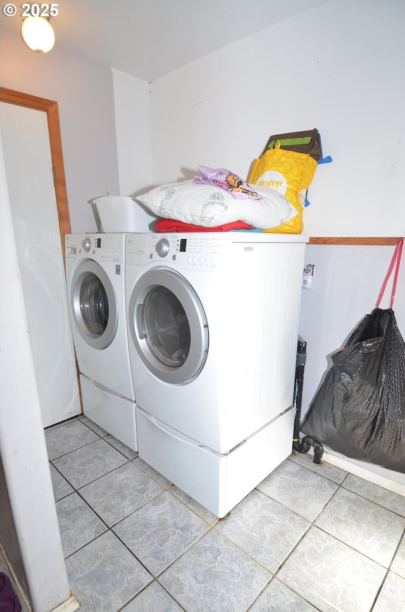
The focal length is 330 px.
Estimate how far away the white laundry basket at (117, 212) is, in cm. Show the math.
Endpoints: (91, 204), (137, 204)
Real size ≈ 23.6 cm
Apparent size = 137 - 91 = 46 px
Distance from the camera = focal length · real size / apparent size = 330 · 23.6 / 46 = 169.3 cm
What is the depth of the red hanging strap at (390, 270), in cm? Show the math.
Endpoints: (401, 237), (379, 307)
Real size ≈ 31.7 cm
Apparent size = √((401 - 379)² + (307 - 237)²) = 73 px
Distance from the camera = focal length · real size / apparent size = 330 · 31.7 / 73 = 143.3 cm
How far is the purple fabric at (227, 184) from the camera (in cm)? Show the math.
Endpoints: (197, 173), (261, 197)
Real size ≈ 26.8 cm
Apparent size = √((261 - 197)² + (197 - 173)²) = 68 px
Distance from the camera = focal length · real size / apparent size = 330 · 26.8 / 68 = 130.1 cm
